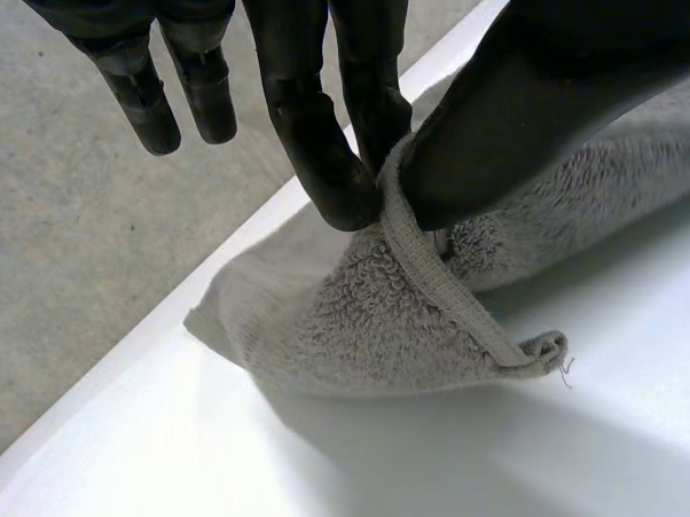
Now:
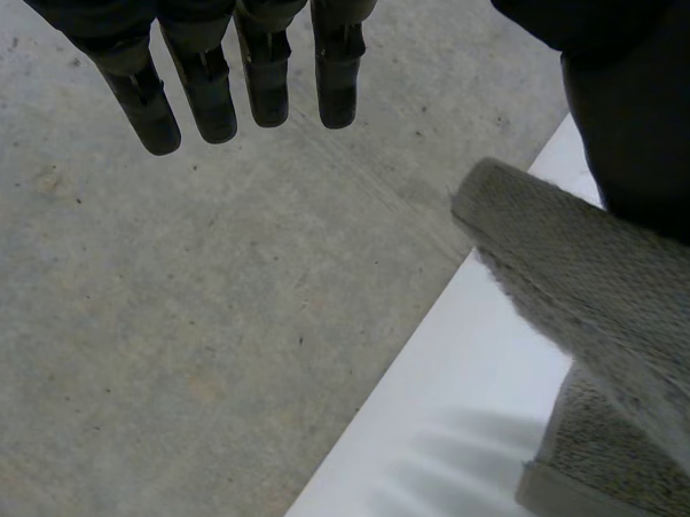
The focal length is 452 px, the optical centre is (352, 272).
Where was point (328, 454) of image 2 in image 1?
[145, 317]
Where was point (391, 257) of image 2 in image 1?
[222, 171]
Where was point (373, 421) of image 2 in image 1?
[179, 298]
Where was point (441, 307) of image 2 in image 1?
[254, 220]
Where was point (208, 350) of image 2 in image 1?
[45, 224]
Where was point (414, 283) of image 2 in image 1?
[239, 196]
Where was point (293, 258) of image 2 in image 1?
[134, 158]
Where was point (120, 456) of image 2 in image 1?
out of view
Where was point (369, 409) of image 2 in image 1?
[181, 289]
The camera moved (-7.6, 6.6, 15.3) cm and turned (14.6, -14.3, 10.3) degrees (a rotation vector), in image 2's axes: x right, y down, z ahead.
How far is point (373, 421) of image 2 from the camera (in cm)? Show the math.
Same point in image 1: (179, 298)
Lens distortion: small
With the camera's turn undone = (179, 298) rotated by (-14.6, 14.3, -10.3) degrees = (311, 434)
Parallax in x = 311 - 373 = -62 px
Pixels from centre = 311 - 352 = -41 px
Depth = (focal length · move right - pixels from centre · move ahead) / parallax = (452 · (-7.6) - (-41) · 15.3) / (-62) = (-3435.2 - (-627.3)) / (-62) = -2807.9 / (-62) = 45.3 cm
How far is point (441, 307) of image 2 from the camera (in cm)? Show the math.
Same point in image 1: (254, 220)
Lens distortion: small
With the camera's turn undone = (254, 220) rotated by (-14.6, 14.3, -10.3) degrees = (371, 344)
Parallax in x = 371 - 441 = -70 px
Pixels from centre = 371 - 352 = 19 px
Depth = (focal length · move right - pixels from centre · move ahead) / parallax = (452 · (-7.6) - 19 · 15.3) / (-70) = (-3435.2 - 290.7) / (-70) = -3725.9 / (-70) = 53.2 cm
